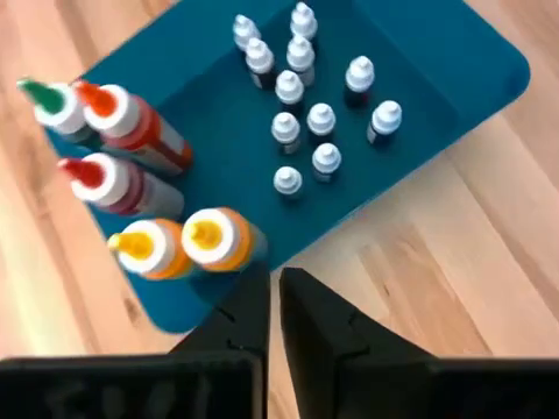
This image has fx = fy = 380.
Q: If this photo were placed immediately to the right of another photo, would the teal rectangular plastic tray at <451, 69> be closer to the join than to this photo's outer edge?
A: no
Q: Panning which way, left or right, would bring the small bottle at <108, 184> through the centre of the view before it exits?
A: left
Q: If the white-capped bottle at <383, 127> and the small bottle at <108, 184> got mixed up and traded places, where would the white-capped bottle at <383, 127> sit relative to the small bottle at <108, 184> afterward, left or right?
A: left
Q: Suppose the planner mirrors the frame horizontally. Which side, left or right, holds the white-capped bottle at <383, 127>?
A: left
